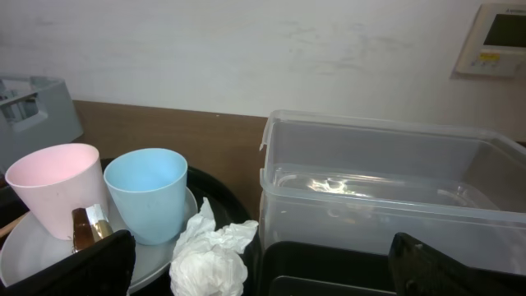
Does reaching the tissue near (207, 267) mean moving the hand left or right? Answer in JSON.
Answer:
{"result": "left"}
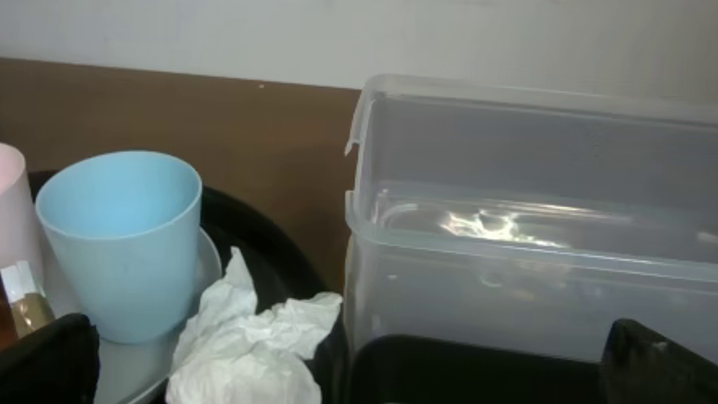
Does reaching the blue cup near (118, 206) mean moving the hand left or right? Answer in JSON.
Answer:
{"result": "left"}
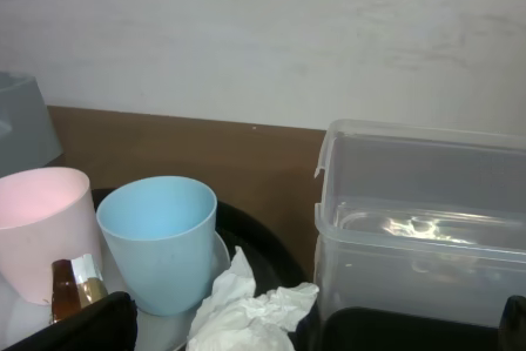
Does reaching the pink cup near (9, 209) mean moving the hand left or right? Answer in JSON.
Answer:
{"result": "left"}
